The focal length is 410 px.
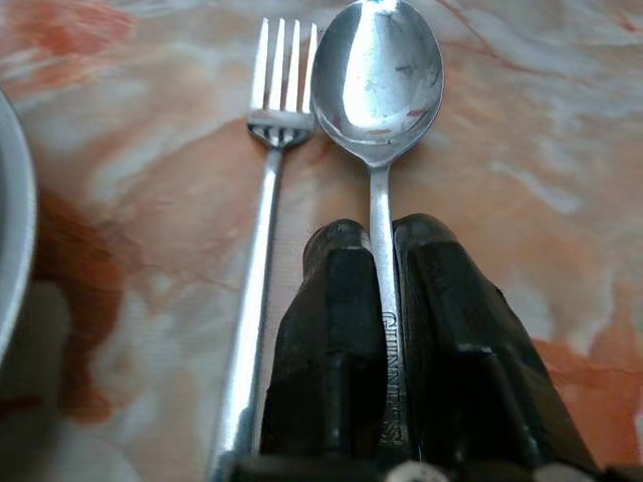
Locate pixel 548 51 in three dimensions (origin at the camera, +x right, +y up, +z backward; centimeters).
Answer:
(11.4, 9.3, -20.4)

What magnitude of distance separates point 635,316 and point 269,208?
115 millimetres

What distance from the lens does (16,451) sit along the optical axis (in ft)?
0.295

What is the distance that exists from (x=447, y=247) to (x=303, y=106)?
9.3 cm

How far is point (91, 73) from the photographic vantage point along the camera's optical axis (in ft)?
0.521

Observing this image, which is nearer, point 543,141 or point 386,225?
point 386,225

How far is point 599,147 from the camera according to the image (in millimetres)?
166

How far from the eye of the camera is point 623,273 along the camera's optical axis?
13.0cm

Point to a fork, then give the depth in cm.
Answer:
(268, 170), 13.5 cm

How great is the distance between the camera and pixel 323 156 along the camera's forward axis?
14.1 centimetres

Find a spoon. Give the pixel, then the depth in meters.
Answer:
(380,75), 0.131 meters

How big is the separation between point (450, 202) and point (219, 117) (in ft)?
0.290

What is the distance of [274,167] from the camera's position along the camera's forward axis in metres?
0.135

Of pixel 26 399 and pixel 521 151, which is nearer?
pixel 26 399

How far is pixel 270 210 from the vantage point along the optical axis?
126 millimetres

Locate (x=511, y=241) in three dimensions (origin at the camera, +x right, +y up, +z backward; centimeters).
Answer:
(6.2, -0.2, -13.2)

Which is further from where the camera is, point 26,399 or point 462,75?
point 462,75

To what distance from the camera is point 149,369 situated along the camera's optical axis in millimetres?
102
